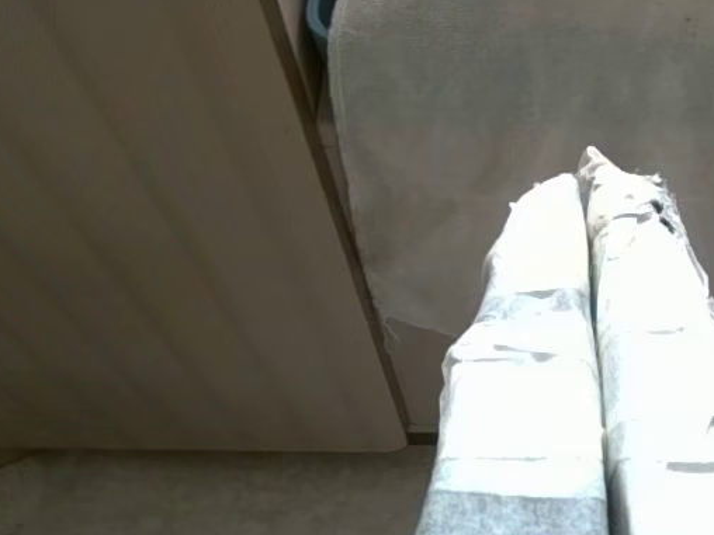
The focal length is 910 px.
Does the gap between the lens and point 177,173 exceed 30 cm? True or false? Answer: true
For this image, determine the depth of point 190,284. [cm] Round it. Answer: 47 cm
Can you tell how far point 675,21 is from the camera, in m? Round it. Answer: 0.30 m
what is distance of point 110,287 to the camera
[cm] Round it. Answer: 49 cm
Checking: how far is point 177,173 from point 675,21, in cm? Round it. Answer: 21 cm
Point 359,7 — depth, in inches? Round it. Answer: 13 in
